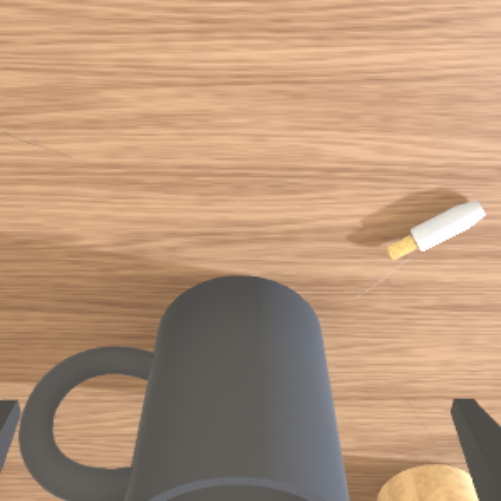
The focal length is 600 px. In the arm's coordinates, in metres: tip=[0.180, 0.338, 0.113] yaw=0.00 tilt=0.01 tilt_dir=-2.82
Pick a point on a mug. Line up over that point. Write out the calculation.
Mug: pixel (213, 429)
Spot straight below the gripper: (241, 216)
Error right in the picture: about -0.007 m
Error up in the picture: about -0.027 m
Picture right, in the arm's axes = (cos(yaw), sin(yaw)) = (cos(0.00), sin(0.00)) = (1.000, 0.000)
Picture up, in the arm's axes = (-sin(yaw), cos(yaw)) = (0.000, 1.000)
Move = error right * picture right + error up * picture up = -0.007 * (1.000, 0.000) + (-0.027) * (0.000, 1.000) = (-0.007, -0.027) m
Target = tip + move = (0.180, 0.338) + (-0.007, -0.027) = (0.173, 0.311) m
Distance to move = sqrt((-0.007)^2 + (-0.027)^2) = 0.028 m
Lined up already (within 0.02 m)? 0.028 >= 0.02, so no
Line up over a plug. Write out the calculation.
Plug: pixel (438, 228)
Spot straight below the gripper: (241, 216)
Error right in the picture: about 0.069 m
Error up in the picture: about 0.000 m
Picture right, in the arm's axes = (cos(yaw), sin(yaw)) = (cos(0.00), sin(0.00)) = (1.000, 0.000)
Picture up, in the arm's axes = (-sin(yaw), cos(yaw)) = (0.000, 1.000)
Move = error right * picture right + error up * picture up = 0.069 * (1.000, 0.000) + 0.000 * (0.000, 1.000) = (0.069, 0.000) m
Target = tip + move = (0.180, 0.338) + (0.069, 0.000) = (0.249, 0.338) m
Distance to move = sqrt(0.069^2 + 0.000^2) = 0.069 m
Lined up already (within 0.02 m)? 0.069 >= 0.02, so no
